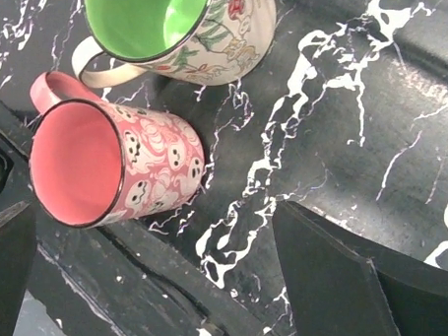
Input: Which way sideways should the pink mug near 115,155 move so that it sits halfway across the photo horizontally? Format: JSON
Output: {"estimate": "right"}
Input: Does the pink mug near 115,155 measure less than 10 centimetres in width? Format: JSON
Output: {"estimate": true}
